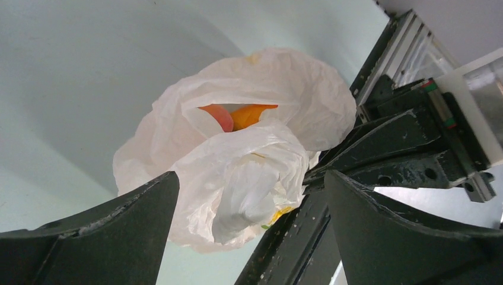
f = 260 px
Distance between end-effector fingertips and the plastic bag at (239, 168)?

0.016 m

